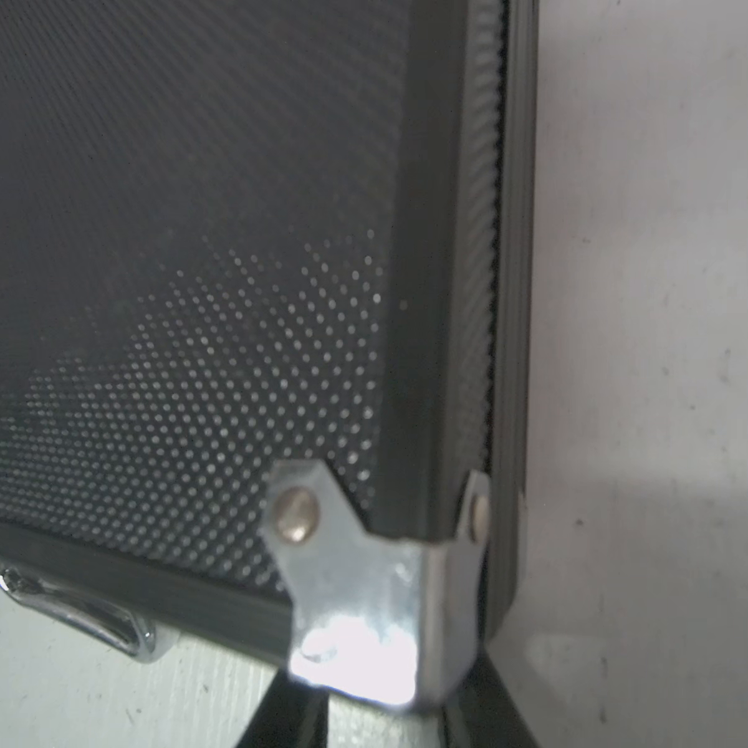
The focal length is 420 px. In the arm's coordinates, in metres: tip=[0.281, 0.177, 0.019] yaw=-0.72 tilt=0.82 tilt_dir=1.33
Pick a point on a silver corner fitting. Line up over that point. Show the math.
Silver corner fitting: at (350, 601)
Where the gripper would land: (372, 613)
Offset right in the picture ~ 0.021 m (measured parallel to the ground, though from here the point appears left of the landing spot)
Offset up in the picture ~ 0.014 m
Picture right, in the arm's axes = (cos(yaw), sin(yaw)) = (cos(-0.72), sin(-0.72)) = (0.752, -0.659)
Picture up, in the arm's axes = (-sin(yaw), cos(yaw)) = (0.659, 0.752)
Move = offset right * picture right + offset up * picture up = 0.021 * (0.752, -0.659) + 0.014 * (0.659, 0.752) = (0.025, -0.003) m
Goal = tip + move = (0.281, 0.177) + (0.025, -0.003) = (0.306, 0.174) m
Distance to move = sqrt(0.025**2 + (-0.003)**2) = 0.025 m
Lined up to begin with (within 0.02 m)? 0.025 >= 0.02, so no
